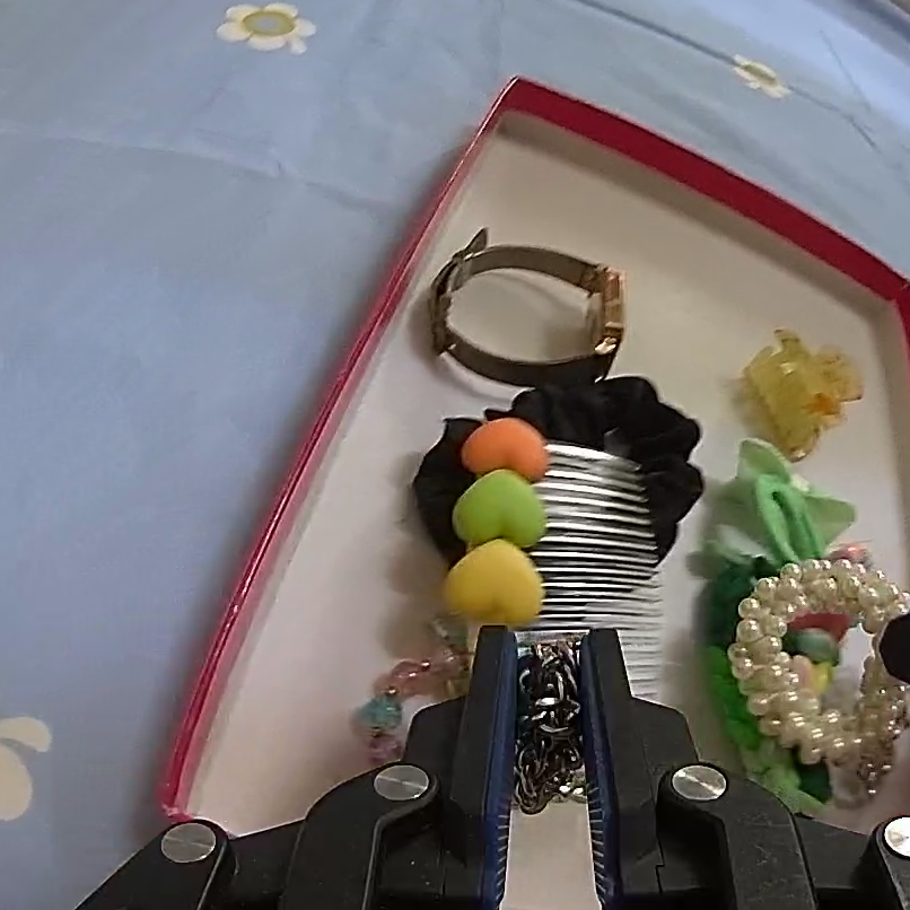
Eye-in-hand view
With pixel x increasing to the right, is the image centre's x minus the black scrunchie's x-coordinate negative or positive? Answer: negative
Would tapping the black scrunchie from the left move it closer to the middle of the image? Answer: no
